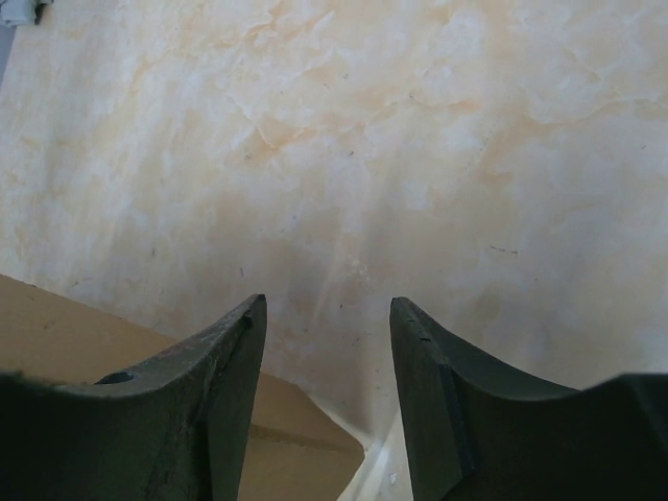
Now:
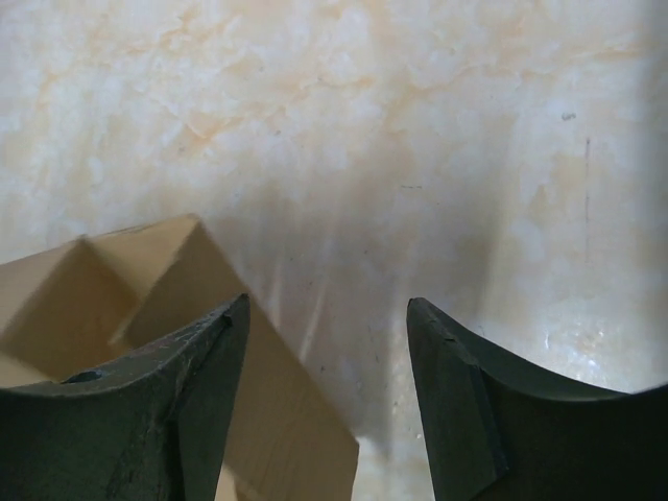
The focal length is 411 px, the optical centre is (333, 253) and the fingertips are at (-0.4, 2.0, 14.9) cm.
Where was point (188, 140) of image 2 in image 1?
[256, 147]
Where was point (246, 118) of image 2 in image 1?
[320, 131]
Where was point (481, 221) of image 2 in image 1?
[594, 313]
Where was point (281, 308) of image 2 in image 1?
[320, 359]
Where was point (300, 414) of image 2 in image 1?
out of view
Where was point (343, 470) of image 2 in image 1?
out of view
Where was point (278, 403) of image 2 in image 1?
out of view
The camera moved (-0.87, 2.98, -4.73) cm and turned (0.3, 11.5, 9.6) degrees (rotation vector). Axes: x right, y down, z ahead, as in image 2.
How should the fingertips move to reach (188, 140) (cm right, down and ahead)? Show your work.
In image 1: (256, 147)
Lens distortion: small
Without the rotation = (256, 147) rotated by (-0.3, -11.5, -9.6) degrees = (149, 165)
Parallax in x = 149 − 188 = -39 px
Pixels from centre = 149 − 333 = -184 px
Depth = (focal length × move right − pixels from centre × move ahead) / parallax = (411 × (-0.87) − (-184) × (-4.73)) / (-39) = (-357.57 − 870.32) / (-39) = -1227.89 / (-39) = 31.5 cm
Right of the camera ≈ -11.2 cm
Down from the camera ≈ -8.8 cm
Offset = (right, down, depth) − fingertips = (-11.2, -8.8, 31.5) − (-0.4, 2.0, 14.9) = (-10.8, -10.8, 16.6) cm
Is that point where the fingertips would close? no
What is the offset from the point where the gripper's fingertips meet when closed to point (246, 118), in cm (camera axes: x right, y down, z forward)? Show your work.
In image 1: (320, 131)
Lens distortion: small
Without the rotation = (320, 131) rotated by (-0.3, -11.5, -9.6) degrees = (215, 141)
Parallax in x = 215 − 246 = -31 px
Pixels from centre = 215 − 333 = -118 px
Depth = (focal length × move right − pixels from centre × move ahead) / parallax = (411 × (-0.87) − (-118) × (-4.73)) / (-31) = (-357.57 − 558.14) / (-31) = -915.71 / (-31) = 29.5 cm
Right of the camera = (x − centre x) × depth / focal length = (246 − 333) × 29.5 / 411 = -6.2 cm
Down from the camera = (y − centre y) × depth / focal length = (118 − 253) × 29.5 / 411 = -9.7 cm
Offset = (right, down, depth) − fingertips = (-6.2, -9.7, 29.5) − (-0.4, 2.0, 14.9) = (-5.8, -11.7, 14.6) cm
Is that point where the fingertips would close? no
